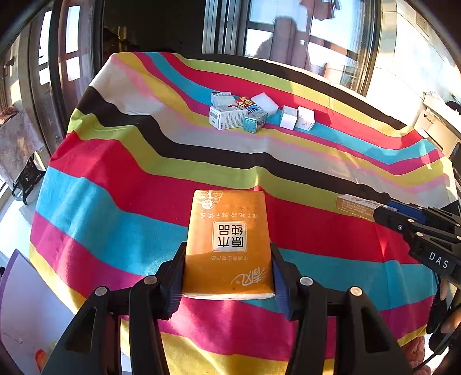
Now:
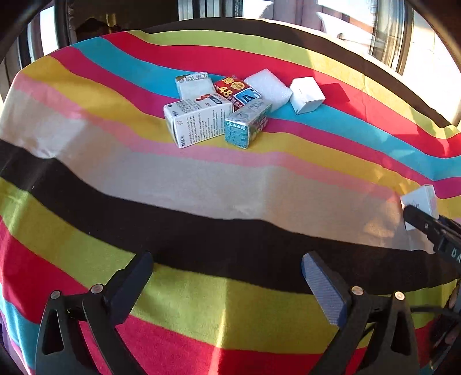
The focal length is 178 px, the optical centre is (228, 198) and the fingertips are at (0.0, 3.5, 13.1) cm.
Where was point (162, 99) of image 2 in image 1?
[202, 105]
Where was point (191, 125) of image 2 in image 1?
[227, 118]
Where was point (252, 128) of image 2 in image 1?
[258, 122]
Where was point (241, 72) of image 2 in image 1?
[248, 94]
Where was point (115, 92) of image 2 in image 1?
[175, 92]
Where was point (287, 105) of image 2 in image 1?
[276, 114]
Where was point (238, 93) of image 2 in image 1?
[249, 106]
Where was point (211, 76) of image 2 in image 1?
[232, 95]
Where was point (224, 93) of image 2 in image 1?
[241, 105]
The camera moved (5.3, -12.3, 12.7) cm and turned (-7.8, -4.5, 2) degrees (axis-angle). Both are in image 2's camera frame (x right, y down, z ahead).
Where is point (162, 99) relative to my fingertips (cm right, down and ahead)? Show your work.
Same point in image 1: (202, 105)
Lens distortion: too large to triangulate
Estimated depth ≈ 21.6 cm
Right of the camera ≈ -9.5 cm
Down from the camera ≈ -14.3 cm
From the fingertips = (right, down, depth) − fingertips = (-9.5, -14.3, 21.6) − (0.0, 3.5, 13.1) = (-9.5, -17.8, 8.5) cm
If I closed now, would that point be between the fingertips? no
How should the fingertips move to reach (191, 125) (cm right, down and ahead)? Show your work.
Same point in image 1: (227, 118)
Lens distortion: small
With the camera's turn undone = (227, 118) rotated by (7.8, 4.5, -2) degrees = (238, 86)
Shift in x = 238 − 191 = 47 px
Pixels from centre = 238 − 228 = 10 px
Depth = (focal length × move right − pixels from centre × move ahead) ÷ shift = (178 × 5.3 − 10 × 12.7) ÷ 47 = (943.4 − 127) ÷ 47 = 816.4 ÷ 47 = 17.4 cm
Right of the camera ≈ -3.9 cm
Down from the camera ≈ -7.8 cm
From the fingertips = (right, down, depth) − fingertips = (-3.9, -7.8, 17.4) − (0.0, 3.5, 13.1) = (-3.9, -11.3, 4.3) cm
If I closed now, would that point be between the fingertips? no
